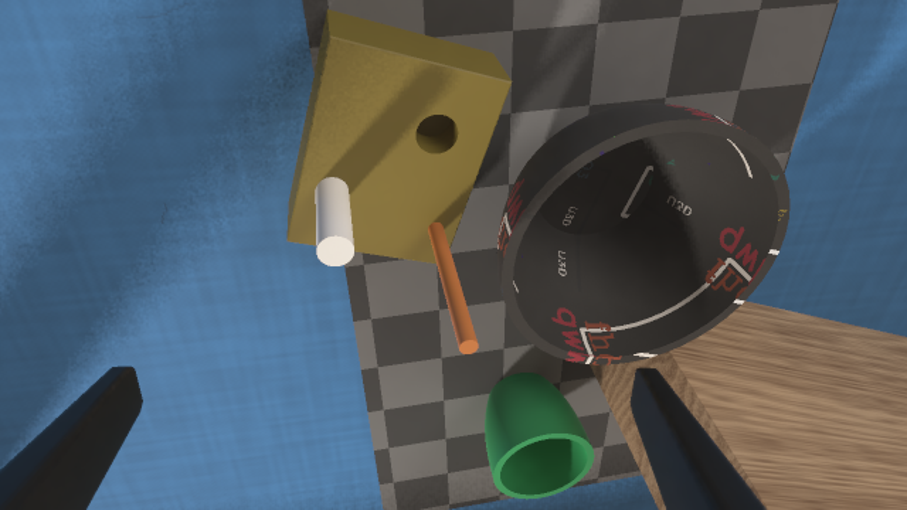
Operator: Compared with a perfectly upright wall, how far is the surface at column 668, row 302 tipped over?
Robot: Around 17 deg.
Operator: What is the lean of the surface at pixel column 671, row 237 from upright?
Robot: Around 31 deg.
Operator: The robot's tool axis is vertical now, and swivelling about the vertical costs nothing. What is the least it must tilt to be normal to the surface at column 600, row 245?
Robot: Around 51 deg.
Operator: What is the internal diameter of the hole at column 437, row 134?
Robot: Around 1.5 cm.
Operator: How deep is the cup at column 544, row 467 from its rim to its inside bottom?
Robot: Around 4.0 cm.
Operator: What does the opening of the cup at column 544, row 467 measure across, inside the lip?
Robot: Around 4.4 cm.
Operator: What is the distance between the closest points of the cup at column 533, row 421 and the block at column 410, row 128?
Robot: Around 10.0 cm.
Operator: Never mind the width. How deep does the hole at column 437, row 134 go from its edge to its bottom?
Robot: Around 1.4 cm.
